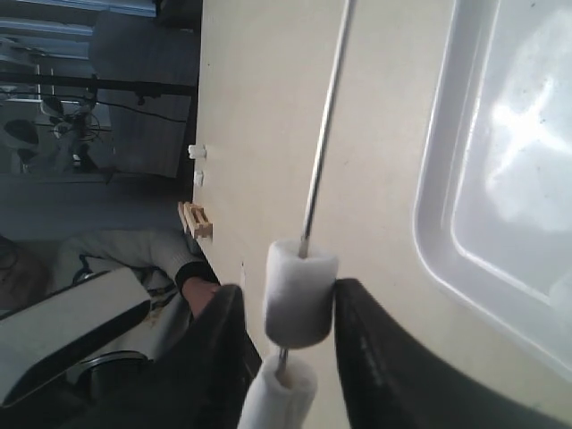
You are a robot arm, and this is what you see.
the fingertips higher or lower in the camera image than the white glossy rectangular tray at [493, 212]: lower
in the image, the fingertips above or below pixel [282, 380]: above
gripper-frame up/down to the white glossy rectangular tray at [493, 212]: 0.1 inches up
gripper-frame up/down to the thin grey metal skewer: 2.6 inches up
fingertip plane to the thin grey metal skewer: 9.2 inches
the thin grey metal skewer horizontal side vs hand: right
